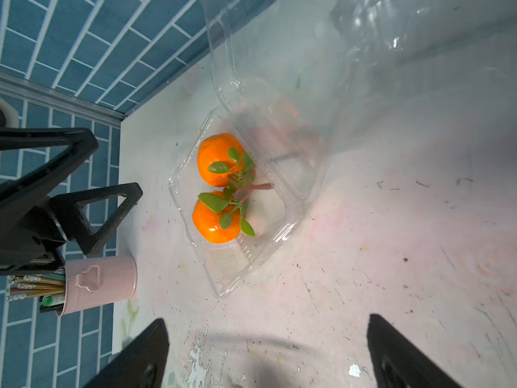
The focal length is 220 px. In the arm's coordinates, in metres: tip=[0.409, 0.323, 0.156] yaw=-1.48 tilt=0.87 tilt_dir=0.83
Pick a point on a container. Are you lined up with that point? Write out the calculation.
Container: pixel (279, 85)
Spot straight below the gripper: (357, 276)
Gap right in the picture ≈ -0.085 m
Gap up in the picture ≈ 0.214 m
Picture right, in the arm's axes = (cos(yaw), sin(yaw)) = (cos(-1.48), sin(-1.48)) = (0.091, -0.996)
Picture up, in the arm's axes = (-sin(yaw), cos(yaw)) = (0.996, 0.091)
Move = gap right × picture right + gap up × picture up = -0.085 × (0.091, -0.996) + 0.214 × (0.996, 0.091) = (0.205, 0.104) m
Target = tip + move = (0.409, 0.323) + (0.205, 0.104) = (0.614, 0.427) m
Distance to move = √(0.205² + 0.104²) = 0.230 m
Lined up (within 0.02 m)? 0.230 ≥ 0.02, so no
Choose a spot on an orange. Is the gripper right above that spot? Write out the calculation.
Orange: pixel (214, 147)
Spot straight below the gripper: (357, 276)
Gap right in the picture ≈ -0.131 m
Gap up in the picture ≈ 0.126 m
Picture right, in the arm's axes = (cos(yaw), sin(yaw)) = (cos(-1.48), sin(-1.48)) = (0.091, -0.996)
Picture up, in the arm's axes = (-sin(yaw), cos(yaw)) = (0.996, 0.091)
Move = gap right × picture right + gap up × picture up = -0.131 × (0.091, -0.996) + 0.126 × (0.996, 0.091) = (0.114, 0.142) m
Target = tip + move = (0.409, 0.323) + (0.114, 0.142) = (0.523, 0.465) m
Distance to move = √(0.114² + 0.142²) = 0.182 m
Lined up (within 0.02 m)? 0.182 ≥ 0.02, so no
